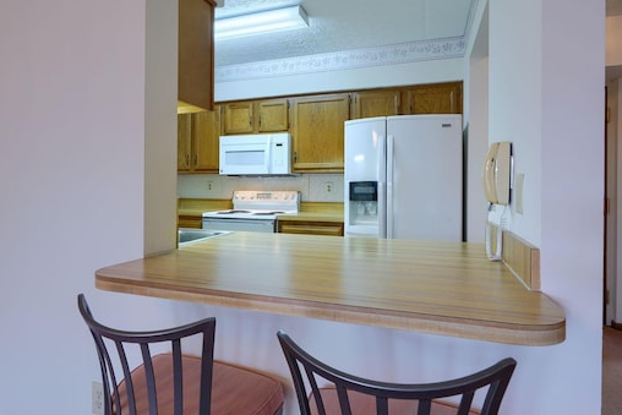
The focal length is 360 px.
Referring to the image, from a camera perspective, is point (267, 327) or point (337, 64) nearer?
point (267, 327)

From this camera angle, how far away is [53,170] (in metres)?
1.44

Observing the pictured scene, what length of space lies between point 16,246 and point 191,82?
1049 mm

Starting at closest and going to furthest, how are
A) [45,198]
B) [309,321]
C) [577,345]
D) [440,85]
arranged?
[577,345] → [309,321] → [45,198] → [440,85]

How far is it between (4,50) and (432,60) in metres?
3.12

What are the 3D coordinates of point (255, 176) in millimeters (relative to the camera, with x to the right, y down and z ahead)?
(-665, -369, 4201)

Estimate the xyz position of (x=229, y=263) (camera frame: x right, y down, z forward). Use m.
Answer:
(-0.27, 0.18, 1.17)

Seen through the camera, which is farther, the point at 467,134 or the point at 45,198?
the point at 467,134

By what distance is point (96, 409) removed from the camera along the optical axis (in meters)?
1.45

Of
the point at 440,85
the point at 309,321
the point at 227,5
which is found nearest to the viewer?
the point at 309,321

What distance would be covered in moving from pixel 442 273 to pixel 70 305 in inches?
56.6

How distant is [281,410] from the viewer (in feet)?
3.53

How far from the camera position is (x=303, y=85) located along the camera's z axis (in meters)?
3.72

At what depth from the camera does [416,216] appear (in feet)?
9.48

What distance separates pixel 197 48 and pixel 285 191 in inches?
102

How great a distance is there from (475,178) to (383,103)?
1145 millimetres

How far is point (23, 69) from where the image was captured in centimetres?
147

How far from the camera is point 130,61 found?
4.17ft

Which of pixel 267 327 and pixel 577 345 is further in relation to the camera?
pixel 267 327

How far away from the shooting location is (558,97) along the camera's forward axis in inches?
34.3

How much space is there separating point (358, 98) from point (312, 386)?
10.4 feet

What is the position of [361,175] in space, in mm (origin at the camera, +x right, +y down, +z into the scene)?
(430, -278, 3076)

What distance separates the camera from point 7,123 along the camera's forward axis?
1.52m
